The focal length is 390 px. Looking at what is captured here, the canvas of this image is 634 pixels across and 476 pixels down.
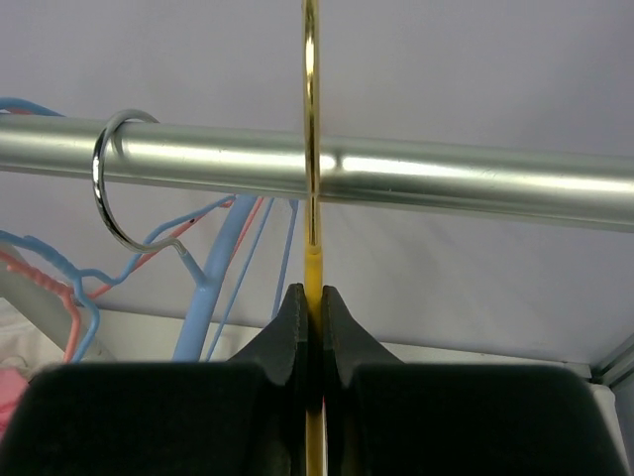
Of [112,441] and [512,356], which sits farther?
[512,356]

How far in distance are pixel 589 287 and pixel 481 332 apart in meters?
0.164

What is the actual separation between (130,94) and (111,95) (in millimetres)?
20

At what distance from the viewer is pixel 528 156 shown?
0.102 metres

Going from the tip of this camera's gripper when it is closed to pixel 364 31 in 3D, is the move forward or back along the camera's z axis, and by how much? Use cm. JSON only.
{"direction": "forward", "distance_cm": 12.7}

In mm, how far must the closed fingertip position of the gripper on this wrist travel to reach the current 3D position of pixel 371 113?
222

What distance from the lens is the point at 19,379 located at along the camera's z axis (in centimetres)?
51.0

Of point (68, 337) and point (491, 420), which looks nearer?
point (491, 420)

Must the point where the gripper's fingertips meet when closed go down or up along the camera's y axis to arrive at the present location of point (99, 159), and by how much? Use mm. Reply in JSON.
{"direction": "up", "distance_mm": 44}

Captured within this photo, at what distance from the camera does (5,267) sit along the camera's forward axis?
8.00 inches

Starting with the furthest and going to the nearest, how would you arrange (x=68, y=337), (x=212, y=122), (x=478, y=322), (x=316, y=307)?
(x=478, y=322), (x=212, y=122), (x=68, y=337), (x=316, y=307)

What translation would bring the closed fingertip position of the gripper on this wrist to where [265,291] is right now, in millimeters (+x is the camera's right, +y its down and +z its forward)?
(-81, 54, 433)

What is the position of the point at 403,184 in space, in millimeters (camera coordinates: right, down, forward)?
(22, -15, 105)

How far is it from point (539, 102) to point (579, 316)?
33.9 cm

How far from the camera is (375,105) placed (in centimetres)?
31.9

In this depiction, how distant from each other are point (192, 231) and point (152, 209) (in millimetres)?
55

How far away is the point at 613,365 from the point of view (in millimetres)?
562

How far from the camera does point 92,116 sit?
37.5 centimetres

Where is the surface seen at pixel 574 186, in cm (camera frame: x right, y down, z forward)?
(6.5, -1.4, 9.8)

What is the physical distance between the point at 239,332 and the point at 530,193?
24.44 inches

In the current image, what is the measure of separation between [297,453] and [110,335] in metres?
0.739

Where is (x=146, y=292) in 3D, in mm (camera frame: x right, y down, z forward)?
(-296, 84, 653)

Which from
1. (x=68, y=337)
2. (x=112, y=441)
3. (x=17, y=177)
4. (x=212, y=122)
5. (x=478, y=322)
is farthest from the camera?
(x=478, y=322)

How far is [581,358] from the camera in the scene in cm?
58.5

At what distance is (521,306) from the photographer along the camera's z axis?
0.508 m

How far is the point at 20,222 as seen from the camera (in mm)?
545
